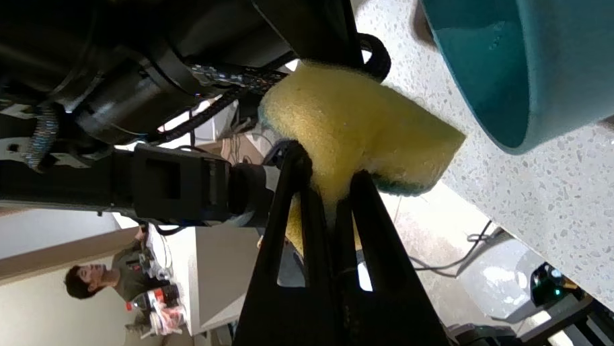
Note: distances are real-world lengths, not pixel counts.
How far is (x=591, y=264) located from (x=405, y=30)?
22.9cm

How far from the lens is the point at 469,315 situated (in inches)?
50.43

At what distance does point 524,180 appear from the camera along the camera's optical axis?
31.3 centimetres

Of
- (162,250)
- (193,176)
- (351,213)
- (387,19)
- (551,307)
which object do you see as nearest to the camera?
(351,213)

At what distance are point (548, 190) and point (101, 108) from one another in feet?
0.92

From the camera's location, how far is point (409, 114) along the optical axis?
0.13 metres

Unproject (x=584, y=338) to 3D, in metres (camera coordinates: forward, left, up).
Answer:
(0.873, -0.540, -0.324)

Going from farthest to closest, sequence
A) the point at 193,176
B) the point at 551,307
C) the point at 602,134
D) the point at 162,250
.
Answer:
the point at 162,250
the point at 551,307
the point at 193,176
the point at 602,134

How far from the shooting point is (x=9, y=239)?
4158 mm

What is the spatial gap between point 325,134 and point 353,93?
0.01 m

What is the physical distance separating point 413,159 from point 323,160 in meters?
0.03

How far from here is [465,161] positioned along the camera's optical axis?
13.94 inches

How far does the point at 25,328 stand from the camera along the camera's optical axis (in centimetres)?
389.6

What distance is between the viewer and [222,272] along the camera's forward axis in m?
1.77

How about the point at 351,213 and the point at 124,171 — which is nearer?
the point at 351,213

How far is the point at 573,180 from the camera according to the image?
28.3cm

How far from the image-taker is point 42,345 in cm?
401.3

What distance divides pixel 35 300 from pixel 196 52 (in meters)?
4.65

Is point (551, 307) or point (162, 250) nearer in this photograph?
point (551, 307)

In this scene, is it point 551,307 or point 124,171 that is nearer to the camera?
point 124,171

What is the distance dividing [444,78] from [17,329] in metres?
4.76

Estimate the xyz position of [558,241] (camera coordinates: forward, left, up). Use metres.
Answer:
(0.299, -0.167, -0.046)

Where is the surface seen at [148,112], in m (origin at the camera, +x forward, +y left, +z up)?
(0.202, 0.076, 0.029)
